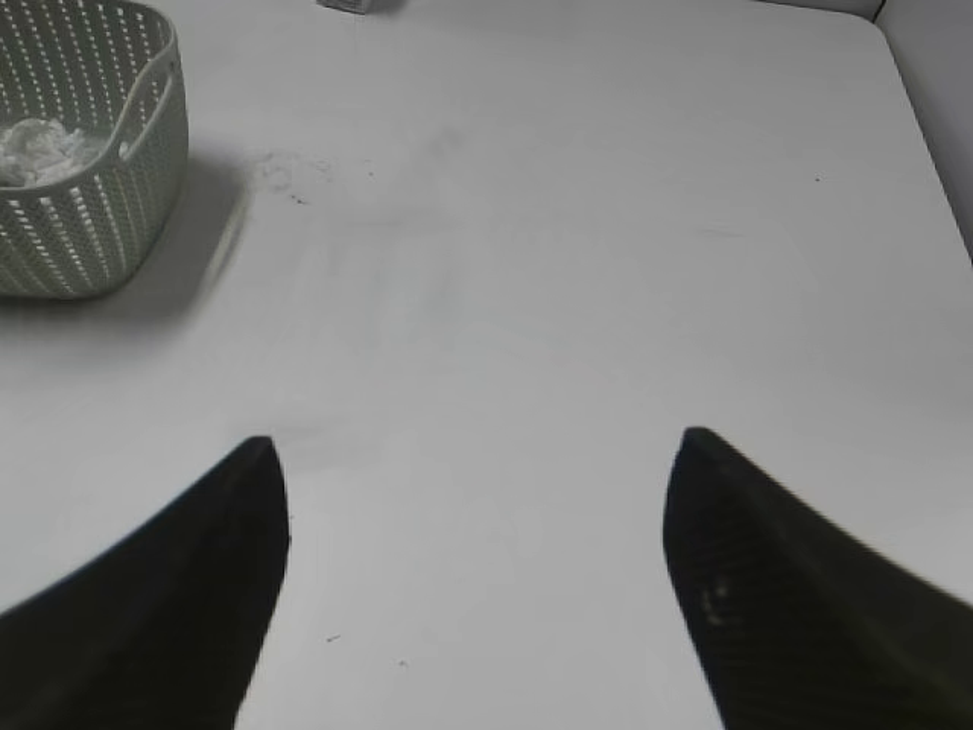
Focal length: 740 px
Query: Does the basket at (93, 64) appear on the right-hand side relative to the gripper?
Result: No.
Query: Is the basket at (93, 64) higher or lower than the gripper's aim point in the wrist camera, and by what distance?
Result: 0.038 m up.
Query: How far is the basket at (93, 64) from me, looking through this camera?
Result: 0.417 m.
